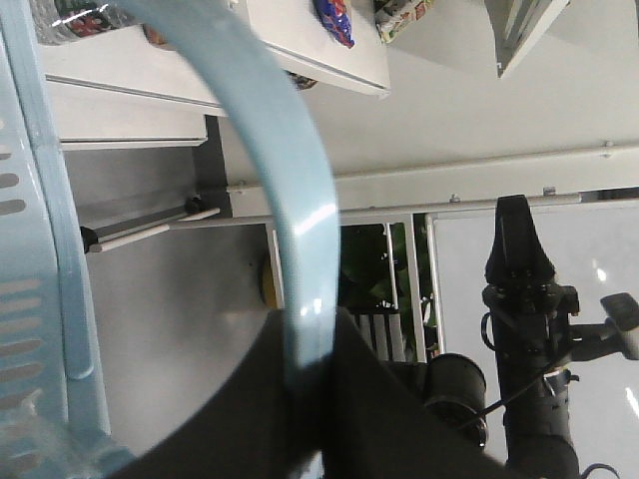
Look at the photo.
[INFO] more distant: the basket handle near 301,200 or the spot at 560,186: The spot at 560,186.
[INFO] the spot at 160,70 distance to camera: 33.0 inches.
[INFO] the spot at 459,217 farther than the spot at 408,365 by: 29.4 inches.
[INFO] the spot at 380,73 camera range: 45.5 inches.
